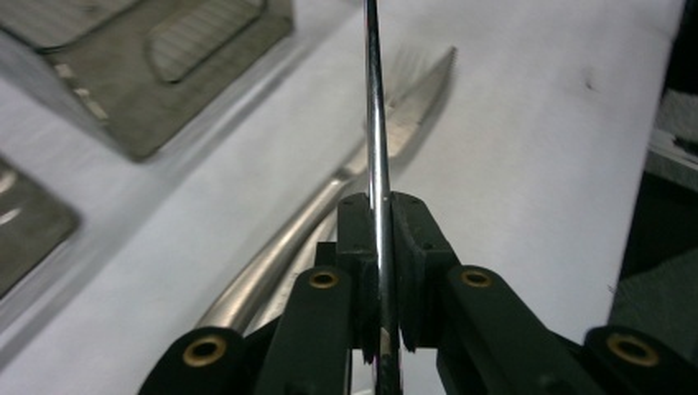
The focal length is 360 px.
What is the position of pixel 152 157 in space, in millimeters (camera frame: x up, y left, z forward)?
(22, 110, 201)

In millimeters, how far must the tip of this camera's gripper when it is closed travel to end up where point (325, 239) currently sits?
74

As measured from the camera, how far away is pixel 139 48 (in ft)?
0.514

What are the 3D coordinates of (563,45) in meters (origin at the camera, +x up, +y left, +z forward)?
(0.116, -0.165, 0.270)

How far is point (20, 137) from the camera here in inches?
7.95

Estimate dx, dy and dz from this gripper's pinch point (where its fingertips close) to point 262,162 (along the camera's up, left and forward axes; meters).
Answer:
(0.027, 0.059, 0.091)

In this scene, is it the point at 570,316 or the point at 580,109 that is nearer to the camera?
the point at 570,316

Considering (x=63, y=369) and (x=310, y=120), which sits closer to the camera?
(x=63, y=369)

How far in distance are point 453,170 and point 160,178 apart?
0.165 meters

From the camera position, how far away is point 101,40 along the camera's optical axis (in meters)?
0.141

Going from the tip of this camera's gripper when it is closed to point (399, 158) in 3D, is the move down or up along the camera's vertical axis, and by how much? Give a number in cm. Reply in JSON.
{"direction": "up", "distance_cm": 2.9}

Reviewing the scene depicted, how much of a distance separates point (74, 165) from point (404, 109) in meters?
0.187

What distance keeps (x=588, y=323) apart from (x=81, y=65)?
0.251 metres

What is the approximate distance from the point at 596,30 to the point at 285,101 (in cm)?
25.5

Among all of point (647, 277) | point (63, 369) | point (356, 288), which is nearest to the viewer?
point (356, 288)

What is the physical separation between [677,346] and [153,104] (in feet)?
1.090

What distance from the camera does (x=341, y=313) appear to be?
62 millimetres

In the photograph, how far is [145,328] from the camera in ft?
0.520

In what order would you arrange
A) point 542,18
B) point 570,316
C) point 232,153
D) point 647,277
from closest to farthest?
point 570,316 → point 232,153 → point 647,277 → point 542,18

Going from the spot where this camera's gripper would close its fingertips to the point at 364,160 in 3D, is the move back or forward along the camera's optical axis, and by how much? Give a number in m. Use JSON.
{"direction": "forward", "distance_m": 0.081}

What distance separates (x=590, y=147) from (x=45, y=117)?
1.093 feet

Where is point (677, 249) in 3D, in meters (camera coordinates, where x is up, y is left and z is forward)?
(-0.037, -0.232, 0.249)

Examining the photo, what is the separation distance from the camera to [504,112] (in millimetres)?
233

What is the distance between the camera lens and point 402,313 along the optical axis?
8.2 cm

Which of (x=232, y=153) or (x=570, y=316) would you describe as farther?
(x=232, y=153)

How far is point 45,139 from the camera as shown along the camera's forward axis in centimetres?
20.2

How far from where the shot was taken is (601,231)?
19.5 cm
